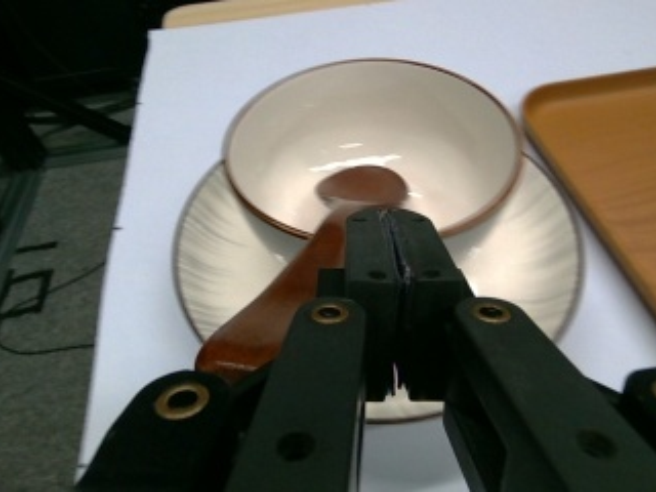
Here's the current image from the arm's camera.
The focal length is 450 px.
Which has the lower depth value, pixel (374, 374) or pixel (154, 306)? Pixel (374, 374).
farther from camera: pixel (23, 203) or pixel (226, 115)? Pixel (23, 203).
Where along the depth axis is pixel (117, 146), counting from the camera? Approx. 139.8 cm.
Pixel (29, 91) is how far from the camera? Approx. 122.8 cm.
